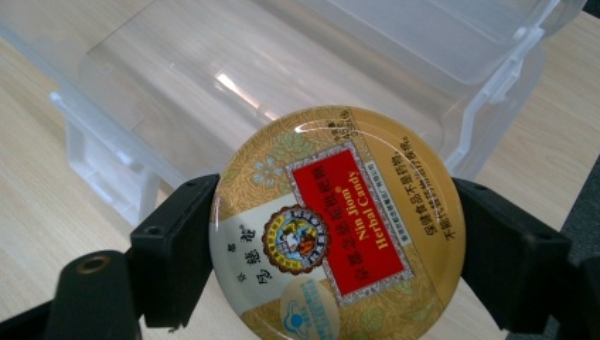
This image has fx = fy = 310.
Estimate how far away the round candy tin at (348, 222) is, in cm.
7.3
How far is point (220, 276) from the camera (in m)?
0.071
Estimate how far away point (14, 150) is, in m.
0.255
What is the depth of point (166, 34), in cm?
29.6
